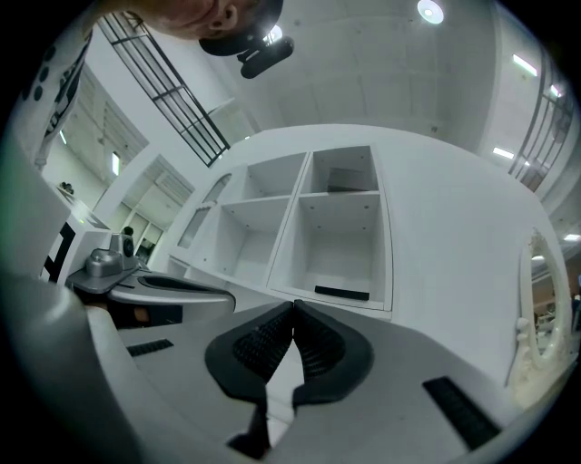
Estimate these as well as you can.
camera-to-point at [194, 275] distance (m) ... 0.53
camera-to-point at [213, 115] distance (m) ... 2.20
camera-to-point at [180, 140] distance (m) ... 1.51
